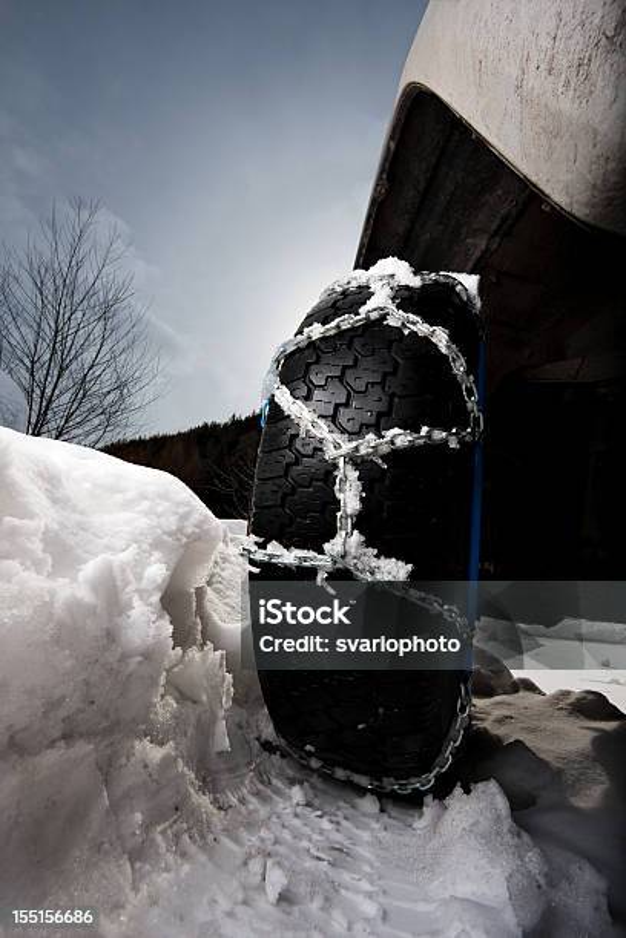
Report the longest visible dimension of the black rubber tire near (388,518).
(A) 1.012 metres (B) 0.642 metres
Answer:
(B) 0.642 metres
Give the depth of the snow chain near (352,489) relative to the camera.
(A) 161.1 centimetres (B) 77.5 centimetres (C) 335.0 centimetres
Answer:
(B) 77.5 centimetres
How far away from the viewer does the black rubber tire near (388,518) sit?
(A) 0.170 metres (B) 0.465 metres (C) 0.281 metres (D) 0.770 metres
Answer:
(D) 0.770 metres
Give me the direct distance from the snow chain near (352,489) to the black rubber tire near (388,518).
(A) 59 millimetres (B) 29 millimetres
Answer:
(A) 59 millimetres
